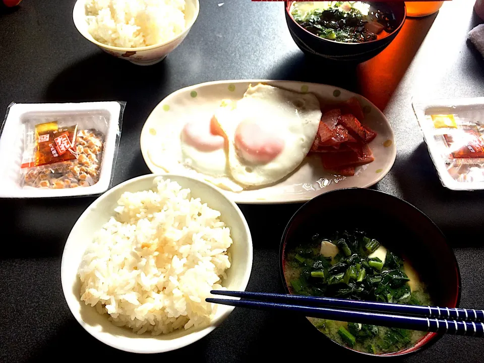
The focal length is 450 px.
The bowl of white rice at column 156, row 262 is roughly 124mm across.
For the sunny side up egg at column 267, row 133, the width is 75mm.
The length of the oval serving plate is about 210mm.
Measured in 3D, the distance from the slice of red ham at column 347, row 159 to the oval serving plate at column 295, row 180 is 45mm.
